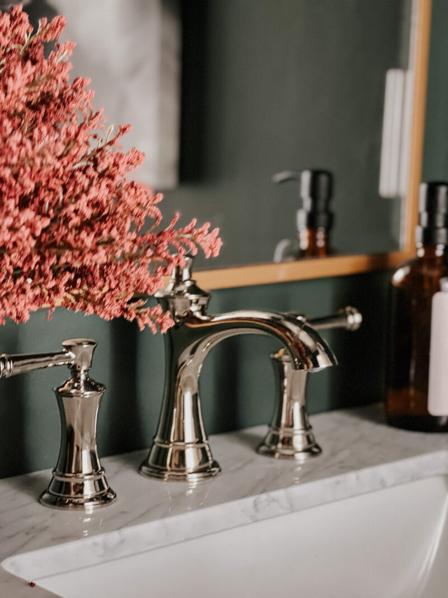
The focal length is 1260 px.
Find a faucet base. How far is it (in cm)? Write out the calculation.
Position in the image: (180, 474)
Opposite edges: (140, 473), (220, 472)
Apparent span = √((220 − 140)² + (473 − 472)²) = 80 px
True span ≈ 5.4 cm
Depth = focal length × true span / apparent span = 1260 × 5.4 / 80 = 85.0 cm
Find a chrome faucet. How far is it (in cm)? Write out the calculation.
Position in the image: (188, 361)
Opposite edges: (149, 476), (245, 311)
Apparent span = √((245 − 149)² + (476 − 311)²) = 191 px
True span ≈ 13.0 cm
Depth = focal length × true span / apparent span = 1260 × 13.0 / 191 = 85.8 cm
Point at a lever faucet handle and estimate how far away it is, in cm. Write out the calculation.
Position in the image: (79, 437)
Opposite edges: (78, 508), (80, 338)
Apparent span = √((80 − 78)² + (508 − 338)²) = 170 px
True span ≈ 10.9 cm
Depth = focal length × true span / apparent span = 1260 × 10.9 / 170 = 80.8 cm
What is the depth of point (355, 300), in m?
1.038
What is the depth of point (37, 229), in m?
0.670
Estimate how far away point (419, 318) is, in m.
0.962
